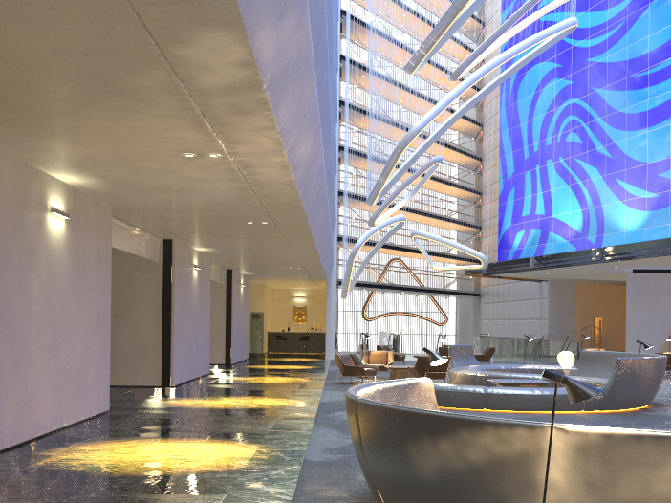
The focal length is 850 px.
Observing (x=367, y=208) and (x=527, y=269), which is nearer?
(x=527, y=269)

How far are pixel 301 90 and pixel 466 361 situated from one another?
15551 mm

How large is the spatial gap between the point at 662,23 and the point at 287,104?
29347 mm

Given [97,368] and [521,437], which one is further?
[97,368]

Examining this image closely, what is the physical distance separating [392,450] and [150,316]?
1497 cm

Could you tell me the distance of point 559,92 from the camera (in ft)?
133

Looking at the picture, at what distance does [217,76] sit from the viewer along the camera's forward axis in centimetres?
684

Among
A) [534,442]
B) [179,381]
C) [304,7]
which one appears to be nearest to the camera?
[534,442]

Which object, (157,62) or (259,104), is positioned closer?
(157,62)

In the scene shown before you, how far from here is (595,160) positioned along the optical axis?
37370mm

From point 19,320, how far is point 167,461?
107 inches

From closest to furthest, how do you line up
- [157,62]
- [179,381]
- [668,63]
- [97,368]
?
[157,62] < [97,368] < [179,381] < [668,63]

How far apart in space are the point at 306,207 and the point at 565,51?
29.3 meters

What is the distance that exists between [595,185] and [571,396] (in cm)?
3454

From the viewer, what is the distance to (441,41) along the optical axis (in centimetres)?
2463

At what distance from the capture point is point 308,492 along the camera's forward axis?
743cm

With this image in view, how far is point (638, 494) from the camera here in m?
4.27

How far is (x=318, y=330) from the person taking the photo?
155ft

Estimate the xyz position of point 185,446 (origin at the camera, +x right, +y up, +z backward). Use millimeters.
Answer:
(-1837, -2385, -10279)

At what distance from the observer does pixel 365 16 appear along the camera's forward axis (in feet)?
170

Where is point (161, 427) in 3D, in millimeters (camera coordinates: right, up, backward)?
(-2501, -2526, -12033)

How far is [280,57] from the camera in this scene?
7179mm

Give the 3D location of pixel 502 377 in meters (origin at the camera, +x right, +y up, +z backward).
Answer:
(3.87, -2.91, -19.40)
